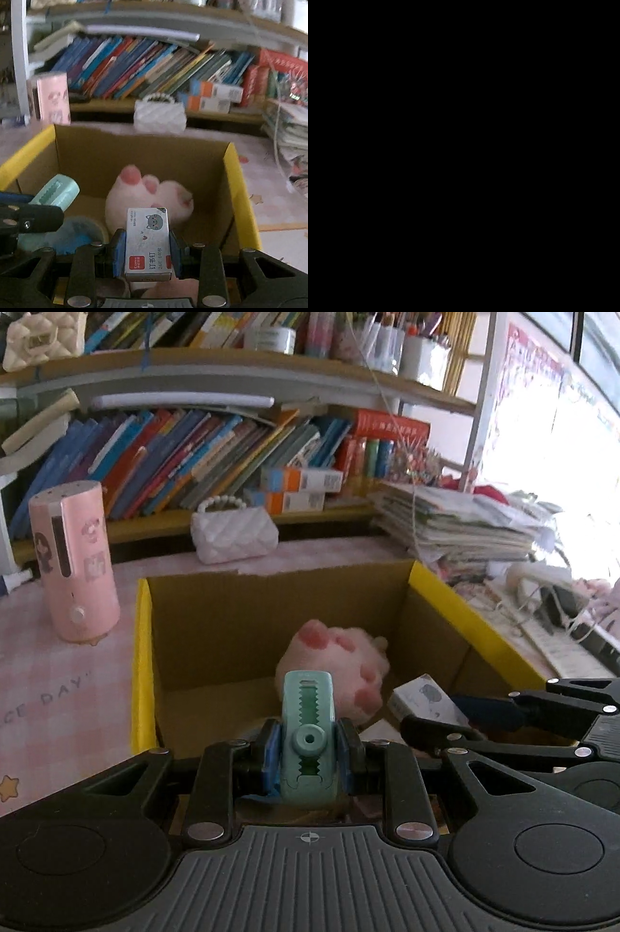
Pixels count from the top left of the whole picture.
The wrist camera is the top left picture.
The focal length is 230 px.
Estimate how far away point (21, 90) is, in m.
0.557
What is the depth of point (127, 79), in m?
0.621
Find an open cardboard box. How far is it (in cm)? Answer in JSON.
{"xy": [243, 191], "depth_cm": 19.0}
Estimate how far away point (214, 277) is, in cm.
6.7
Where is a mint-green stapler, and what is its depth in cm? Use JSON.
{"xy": [56, 194], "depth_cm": 16.6}
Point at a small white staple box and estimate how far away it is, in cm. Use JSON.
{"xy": [147, 244], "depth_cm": 12.0}
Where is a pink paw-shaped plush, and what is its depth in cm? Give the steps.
Position in the image: (151, 198)
Edge pixels: (105, 201), (190, 191)
Apparent size = √((190 − 105)² + (201 − 191)²) = 86 px
Real size ≈ 10.3 cm
Depth = focal length × real size ÷ apparent size = 230 × 10.3 ÷ 86 = 27.5 cm
